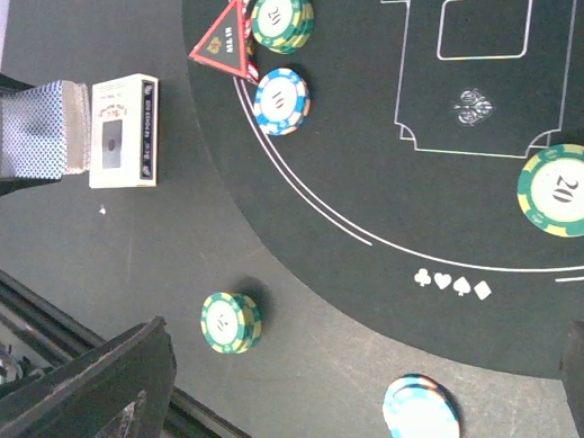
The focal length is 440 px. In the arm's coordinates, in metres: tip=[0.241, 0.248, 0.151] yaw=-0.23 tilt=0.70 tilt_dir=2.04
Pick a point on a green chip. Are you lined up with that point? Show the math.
Green chip: pixel (567, 189)
Going straight down, the gripper lands at: (502, 274)
Gap right in the image ≈ 0.033 m
Gap up in the image ≈ 0.041 m
Image right, in the arm's axes = (cos(yaw), sin(yaw)) = (cos(-0.23), sin(-0.23)) = (0.974, -0.228)
Image up, in the arm's axes = (-sin(yaw), cos(yaw)) = (0.228, 0.974)
Move = gap right × image right + gap up × image up = 0.033 × (0.974, -0.228) + 0.041 × (0.228, 0.974) = (0.041, 0.032) m
Target = tip + move = (0.241, 0.248) + (0.041, 0.032) = (0.282, 0.280) m
Distance to move = √(0.041² + 0.032²) = 0.052 m
Lined up (within 0.02 m)? 0.052 ≥ 0.02, so no
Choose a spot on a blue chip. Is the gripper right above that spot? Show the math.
Blue chip: pixel (282, 95)
Going straight down, the gripper lands at: (502, 274)
Gap right in the image ≈ -0.130 m
Gap up in the image ≈ 0.106 m
Image right, in the arm's axes = (cos(yaw), sin(yaw)) = (cos(-0.23), sin(-0.23)) = (0.974, -0.228)
Image up, in the arm's axes = (-sin(yaw), cos(yaw)) = (0.228, 0.974)
Move = gap right × image right + gap up × image up = -0.130 × (0.974, -0.228) + 0.106 × (0.228, 0.974) = (-0.102, 0.133) m
Target = tip + move = (0.241, 0.248) + (-0.102, 0.133) = (0.139, 0.381) m
Distance to move = √((-0.102)² + 0.133²) = 0.168 m
Lined up (within 0.02 m)? 0.168 ≥ 0.02, so no
